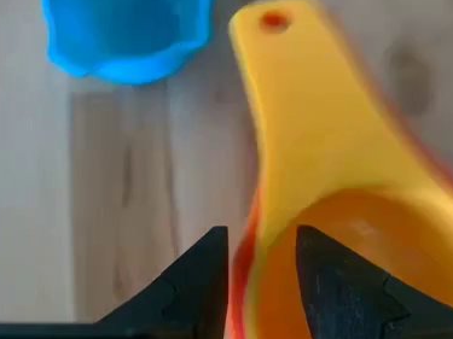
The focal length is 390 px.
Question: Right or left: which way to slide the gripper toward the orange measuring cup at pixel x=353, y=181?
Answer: Right.

